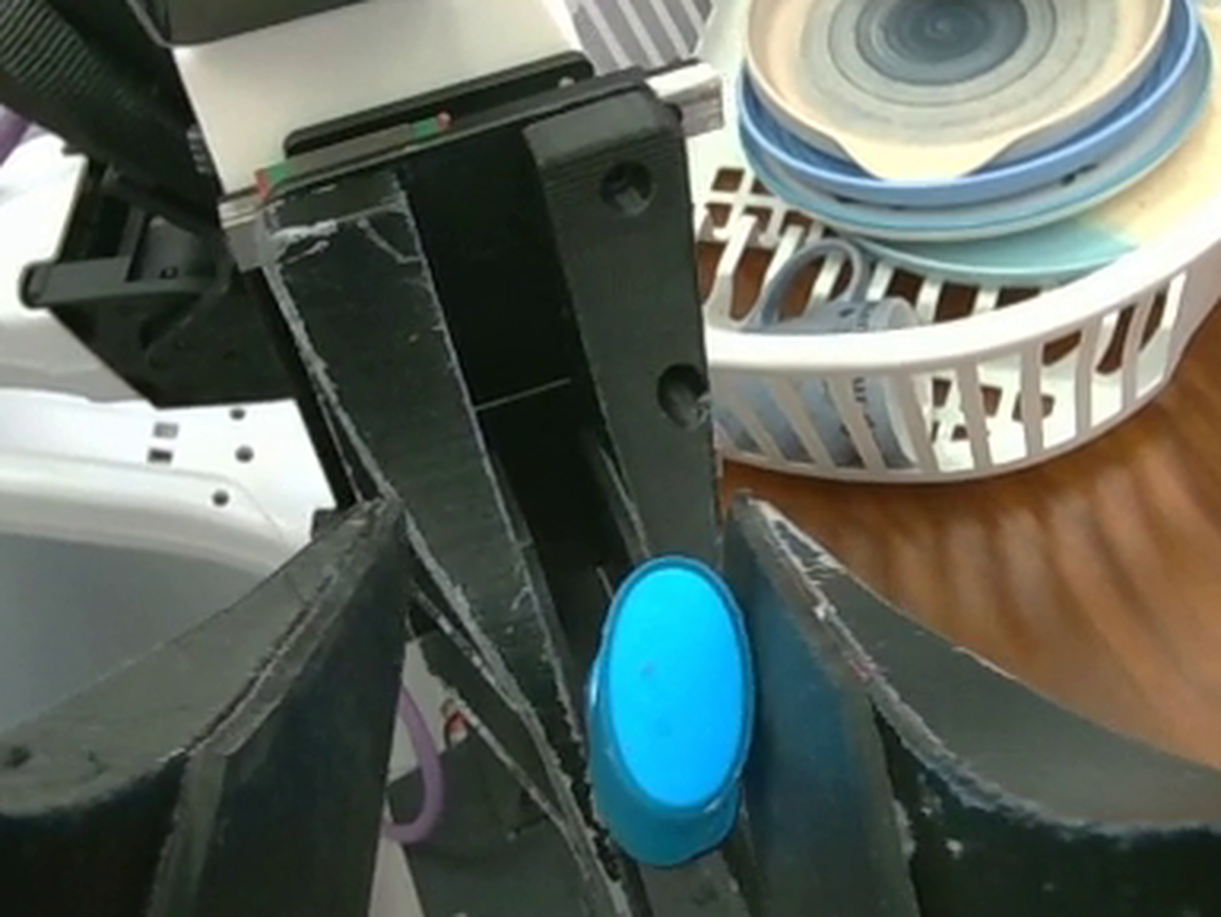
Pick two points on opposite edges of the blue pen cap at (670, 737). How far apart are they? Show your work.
Actual size ≈ 3.0 cm
Endpoints: (670, 560), (670, 864)
Apparent size = 864 − 560 = 304 px
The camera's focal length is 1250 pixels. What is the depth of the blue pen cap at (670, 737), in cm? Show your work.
Distance from the camera = focal length × actual size ÷ apparent size = 1250 × 3.0 ÷ 304 = 12.3 cm
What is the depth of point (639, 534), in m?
0.19
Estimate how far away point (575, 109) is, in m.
0.18
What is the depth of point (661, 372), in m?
0.19
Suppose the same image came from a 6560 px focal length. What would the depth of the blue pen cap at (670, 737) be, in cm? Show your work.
Distance from the camera = focal length × actual size ÷ apparent size = 6560 × 3.0 ÷ 304 = 64.7 cm
